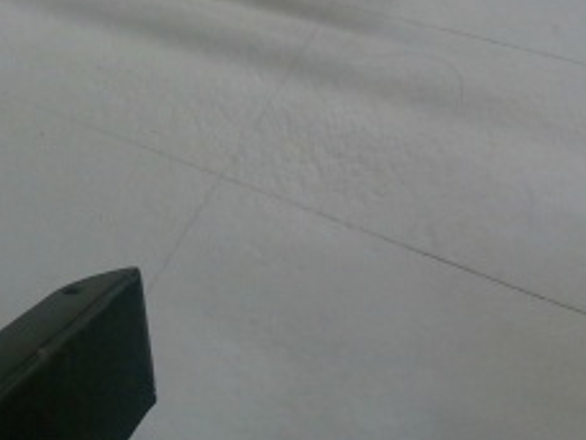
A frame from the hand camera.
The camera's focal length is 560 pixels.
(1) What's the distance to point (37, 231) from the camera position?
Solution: 22.8 centimetres
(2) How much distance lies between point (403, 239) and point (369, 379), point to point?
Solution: 4.8 centimetres
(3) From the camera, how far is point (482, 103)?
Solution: 20.1 centimetres
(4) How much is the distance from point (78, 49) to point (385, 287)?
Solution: 18.2 centimetres
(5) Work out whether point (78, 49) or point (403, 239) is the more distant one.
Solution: point (78, 49)
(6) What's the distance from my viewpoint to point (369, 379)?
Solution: 16.7 centimetres
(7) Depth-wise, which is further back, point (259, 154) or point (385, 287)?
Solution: point (259, 154)
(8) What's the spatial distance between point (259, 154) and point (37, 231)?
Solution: 9.0 centimetres
